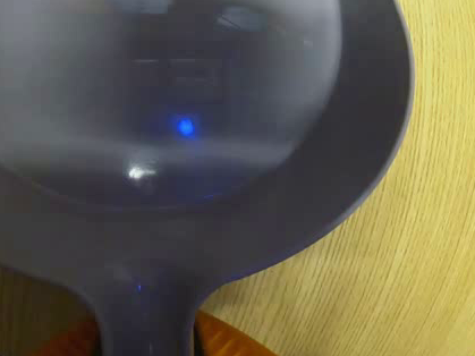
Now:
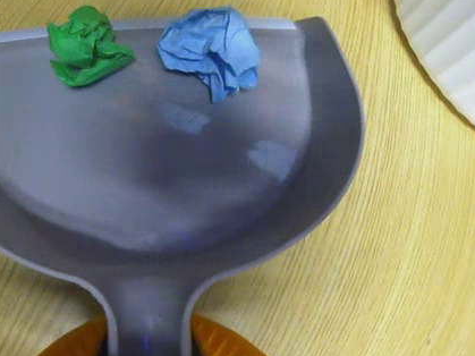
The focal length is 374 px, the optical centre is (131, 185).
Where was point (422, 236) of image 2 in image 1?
[436, 67]
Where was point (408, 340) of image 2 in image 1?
[450, 187]
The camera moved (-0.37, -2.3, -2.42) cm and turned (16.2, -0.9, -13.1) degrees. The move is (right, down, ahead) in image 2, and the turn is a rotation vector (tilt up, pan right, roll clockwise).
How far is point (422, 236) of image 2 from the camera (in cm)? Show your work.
In image 1: (436, 67)
Lens distortion: too large to triangulate
Depth by eye: about 15.1 cm
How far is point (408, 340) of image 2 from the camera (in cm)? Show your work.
In image 1: (450, 187)
Lens distortion: too large to triangulate
Depth by eye: about 13.6 cm
